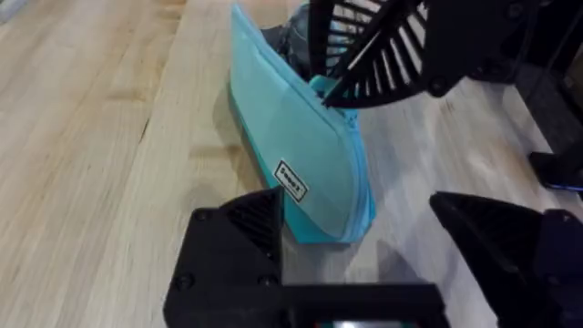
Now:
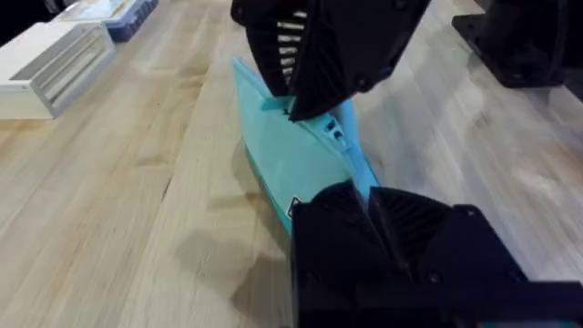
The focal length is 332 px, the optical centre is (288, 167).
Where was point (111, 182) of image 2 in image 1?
[81, 114]
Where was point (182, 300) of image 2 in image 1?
[166, 243]
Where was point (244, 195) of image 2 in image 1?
[226, 147]
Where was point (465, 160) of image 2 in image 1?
[428, 142]
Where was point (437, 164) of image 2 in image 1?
[404, 142]
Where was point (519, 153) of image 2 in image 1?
[471, 141]
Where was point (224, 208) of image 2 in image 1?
[207, 157]
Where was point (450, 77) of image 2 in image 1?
hidden
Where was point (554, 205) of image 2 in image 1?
[490, 190]
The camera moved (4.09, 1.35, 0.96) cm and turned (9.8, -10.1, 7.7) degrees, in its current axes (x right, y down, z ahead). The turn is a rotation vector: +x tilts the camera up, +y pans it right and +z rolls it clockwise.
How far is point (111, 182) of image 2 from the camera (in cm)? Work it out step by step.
In image 1: (81, 114)
Lens distortion: small
With the camera's turn undone = (81, 114) rotated by (-9.8, 10.1, -7.7) degrees = (155, 195)
Shift in x = 155 − 111 = 44 px
Pixels from centre = 155 − 288 = -133 px
Depth = (focal length × move right − pixels from centre × move ahead) ÷ shift = (332 × 4.09 − (-133) × 0.96) ÷ 44 = (1357.88 − (-127.68)) ÷ 44 = 1485.56 ÷ 44 = 33.8 cm
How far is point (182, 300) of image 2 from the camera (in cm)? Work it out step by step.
In image 1: (166, 243)
Lens distortion: small
With the camera's turn undone = (166, 243) rotated by (-9.8, 10.1, -7.7) degrees = (239, 313)
Shift in x = 239 − 182 = 57 px
Pixels from centre = 239 − 288 = -49 px
Depth = (focal length × move right − pixels from centre × move ahead) ÷ shift = (332 × 4.09 − (-49) × 0.96) ÷ 57 = (1357.88 − (-47.04)) ÷ 57 = 1404.92 ÷ 57 = 24.6 cm
